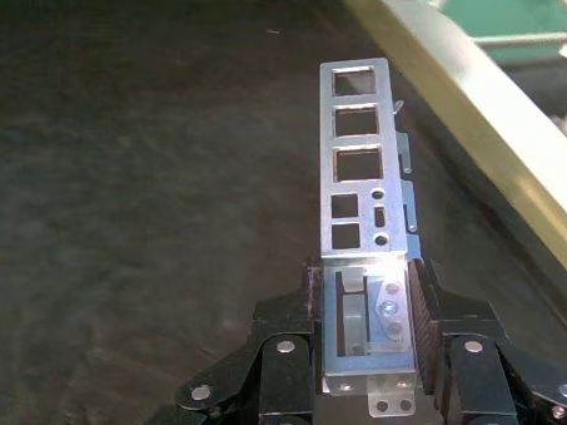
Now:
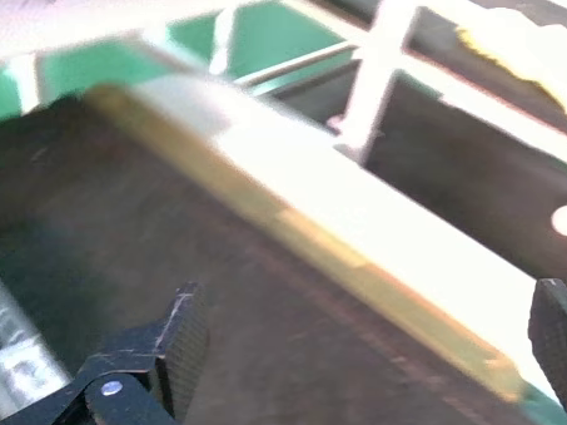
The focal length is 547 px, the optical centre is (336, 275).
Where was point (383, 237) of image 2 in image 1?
out of view
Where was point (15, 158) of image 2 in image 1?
[251, 29]
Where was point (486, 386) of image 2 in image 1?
out of view
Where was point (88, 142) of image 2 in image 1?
[326, 36]
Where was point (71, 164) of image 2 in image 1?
[306, 54]
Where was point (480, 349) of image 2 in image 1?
out of view
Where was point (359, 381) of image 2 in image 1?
out of view
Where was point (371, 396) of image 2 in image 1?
out of view
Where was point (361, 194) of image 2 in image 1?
out of view
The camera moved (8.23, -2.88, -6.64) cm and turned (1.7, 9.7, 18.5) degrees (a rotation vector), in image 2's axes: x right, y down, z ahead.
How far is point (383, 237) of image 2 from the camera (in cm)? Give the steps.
In image 1: out of view, so can't triangulate
Depth ≈ 52.4 cm
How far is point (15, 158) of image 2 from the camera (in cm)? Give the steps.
In image 1: (251, 29)
Lens distortion: small
Without the rotation = (251, 29) rotated by (-1.7, -9.7, -18.5) degrees = (80, 92)
Shift in y = 92 - 158 = -66 px
Pixels from centre = 92 - 275 = -183 px
Depth = (focal length · move down - pixels from centre · move ahead) / shift = (547 · (-2.88) - (-183) · (-6.64)) / (-66) = (-1575.36 - 1215.12) / (-66) = -2790.48 / (-66) = 42.3 cm
